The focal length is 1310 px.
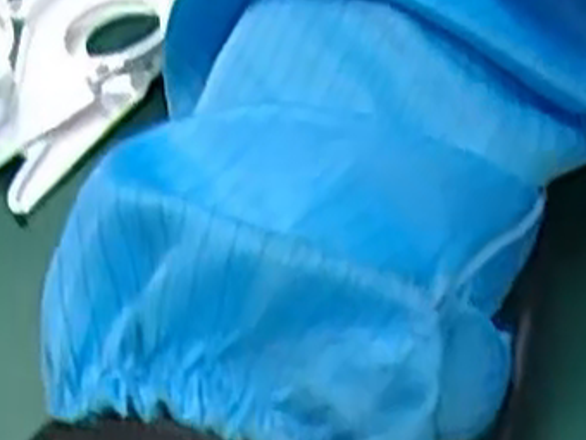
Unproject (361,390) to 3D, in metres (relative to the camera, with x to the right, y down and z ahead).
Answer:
(0.012, 0.031, 0.240)

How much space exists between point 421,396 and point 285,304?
3.1 centimetres

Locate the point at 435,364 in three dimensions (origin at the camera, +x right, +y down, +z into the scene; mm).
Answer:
(26, 27, 242)

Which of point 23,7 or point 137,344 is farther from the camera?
point 23,7

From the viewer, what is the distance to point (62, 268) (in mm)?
276

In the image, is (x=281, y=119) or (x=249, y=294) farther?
(x=281, y=119)

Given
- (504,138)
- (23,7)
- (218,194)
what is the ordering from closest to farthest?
(218,194), (504,138), (23,7)

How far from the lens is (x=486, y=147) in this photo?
11.21 inches

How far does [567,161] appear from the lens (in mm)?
307

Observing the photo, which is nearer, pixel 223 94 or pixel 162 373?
pixel 162 373

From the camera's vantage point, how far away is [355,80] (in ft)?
0.922

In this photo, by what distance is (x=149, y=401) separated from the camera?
9.37 inches

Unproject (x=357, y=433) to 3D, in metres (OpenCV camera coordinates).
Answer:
(0.012, 0.039, 0.244)

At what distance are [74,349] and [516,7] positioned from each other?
4.89 inches

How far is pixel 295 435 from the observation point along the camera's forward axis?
24.0 centimetres

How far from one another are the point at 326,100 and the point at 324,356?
6.4 centimetres

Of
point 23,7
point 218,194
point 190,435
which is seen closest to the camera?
point 190,435

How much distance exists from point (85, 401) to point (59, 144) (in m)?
0.130

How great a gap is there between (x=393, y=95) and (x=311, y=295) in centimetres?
6.1

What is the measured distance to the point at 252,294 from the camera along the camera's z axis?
0.237 meters

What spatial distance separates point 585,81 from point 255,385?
0.112m

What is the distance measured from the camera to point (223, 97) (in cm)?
28.4

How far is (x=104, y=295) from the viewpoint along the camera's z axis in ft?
0.842
